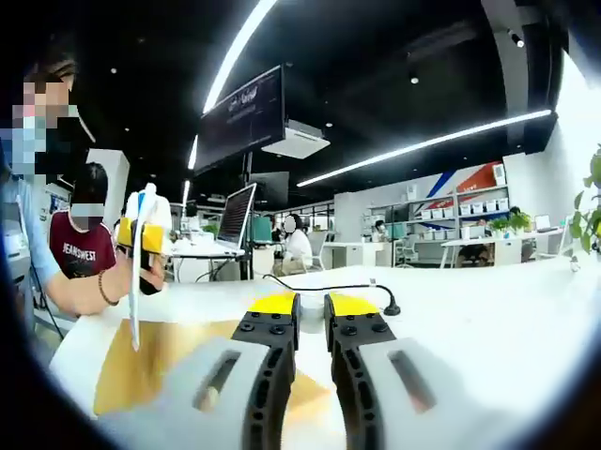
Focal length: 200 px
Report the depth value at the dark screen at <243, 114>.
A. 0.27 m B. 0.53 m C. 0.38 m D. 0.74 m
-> D
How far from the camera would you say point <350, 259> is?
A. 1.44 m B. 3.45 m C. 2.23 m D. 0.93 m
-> B
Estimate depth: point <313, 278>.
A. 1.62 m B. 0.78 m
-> B
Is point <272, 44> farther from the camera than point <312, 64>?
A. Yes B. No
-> B
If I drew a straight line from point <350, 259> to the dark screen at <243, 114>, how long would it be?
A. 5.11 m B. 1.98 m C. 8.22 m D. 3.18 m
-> D
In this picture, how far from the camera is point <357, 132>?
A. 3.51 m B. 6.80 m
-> A
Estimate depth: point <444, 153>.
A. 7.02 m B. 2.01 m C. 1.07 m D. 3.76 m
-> D
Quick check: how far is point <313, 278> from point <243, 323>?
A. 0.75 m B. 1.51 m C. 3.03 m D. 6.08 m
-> A
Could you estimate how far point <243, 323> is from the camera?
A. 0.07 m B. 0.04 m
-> A
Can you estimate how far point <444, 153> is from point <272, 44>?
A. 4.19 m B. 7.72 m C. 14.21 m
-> A
